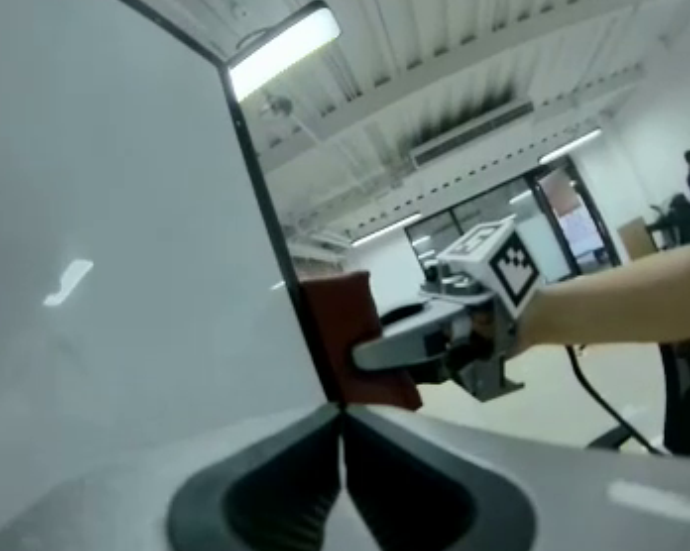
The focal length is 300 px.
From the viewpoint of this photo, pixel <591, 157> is 4.0 m away.
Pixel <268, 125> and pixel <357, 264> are 3.2 m apart.
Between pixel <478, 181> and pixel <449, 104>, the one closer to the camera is pixel <449, 104>.
